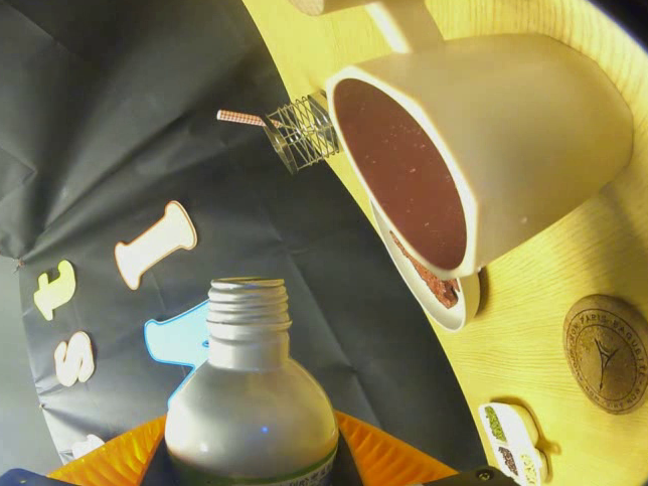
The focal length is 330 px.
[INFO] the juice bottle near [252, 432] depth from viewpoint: 3 inches
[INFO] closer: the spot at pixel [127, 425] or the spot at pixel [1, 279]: The spot at pixel [127, 425]
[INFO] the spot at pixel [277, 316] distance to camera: 4 inches
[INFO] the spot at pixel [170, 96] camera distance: 28 inches
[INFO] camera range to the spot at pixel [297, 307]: 25 inches
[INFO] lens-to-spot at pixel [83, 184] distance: 32 inches
